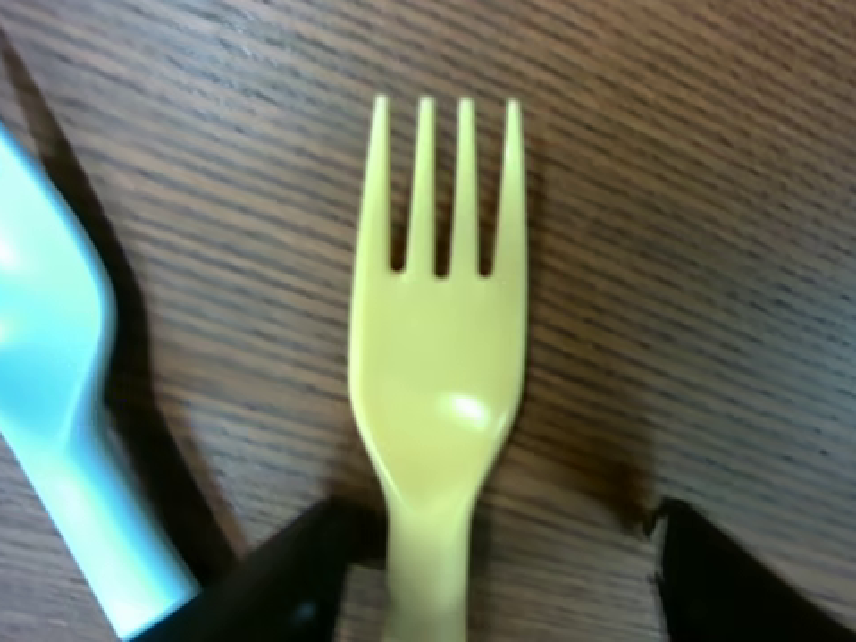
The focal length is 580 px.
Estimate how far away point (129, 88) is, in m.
0.08
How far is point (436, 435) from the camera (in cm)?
8.7
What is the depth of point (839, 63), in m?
0.08
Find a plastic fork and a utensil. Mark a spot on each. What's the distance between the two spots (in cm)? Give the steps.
Plastic fork: at (436, 326), depth ≈ 8.5 cm
Utensil: at (24, 295), depth ≈ 7.9 cm
Offset across the image ≈ 5.6 cm
Depth offset = 8.5 - 7.9 = 0.6 cm
Distance = sqrt(offset across the image^2 + depth offset^2) = sqrt(5.6^2 + 0.6^2) = 5.6 cm
